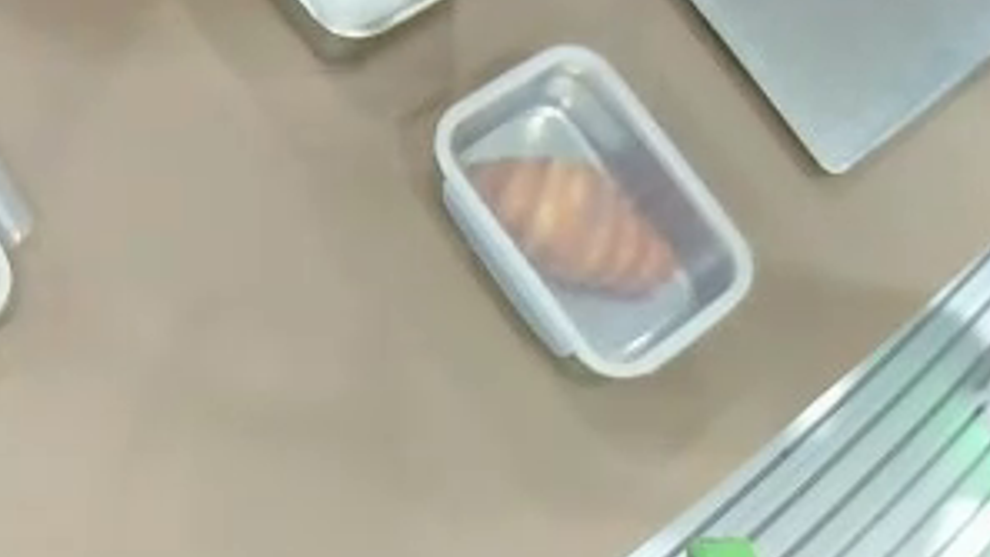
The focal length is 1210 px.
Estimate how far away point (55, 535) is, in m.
0.64
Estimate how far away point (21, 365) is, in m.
0.67
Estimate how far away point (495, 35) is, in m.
0.79
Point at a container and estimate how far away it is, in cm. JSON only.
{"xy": [558, 105], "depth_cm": 76.0}
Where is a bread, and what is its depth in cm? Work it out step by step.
Pixel: (575, 221)
Opposite edges: (511, 161), (645, 296)
Size in pixels = sqrt((645 - 511)^2 + (296 - 161)^2) = 190 px
Physical size: about 12.0 cm
Depth = focal length * physical size / size in pixels = 1210 * 12.0 / 190 = 76.4 cm
